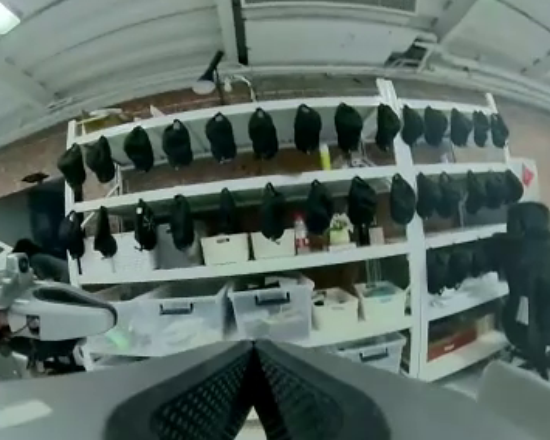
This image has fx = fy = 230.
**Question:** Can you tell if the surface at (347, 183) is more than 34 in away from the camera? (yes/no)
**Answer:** yes

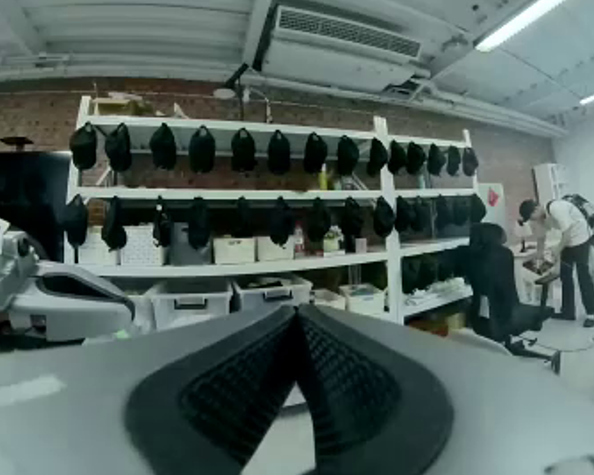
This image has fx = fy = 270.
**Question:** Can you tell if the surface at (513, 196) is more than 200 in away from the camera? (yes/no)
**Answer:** no

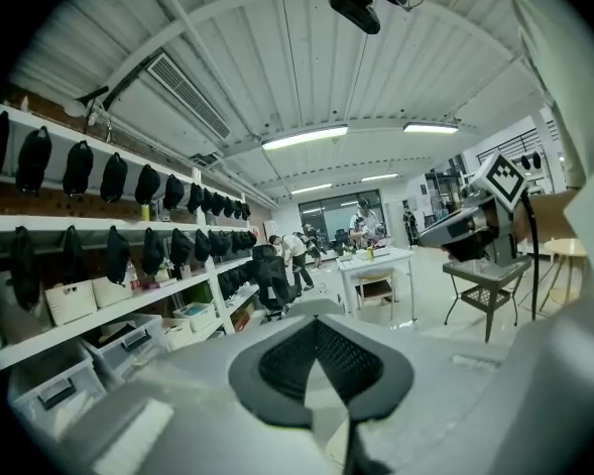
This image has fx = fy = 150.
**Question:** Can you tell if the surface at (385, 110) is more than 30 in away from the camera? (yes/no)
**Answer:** yes

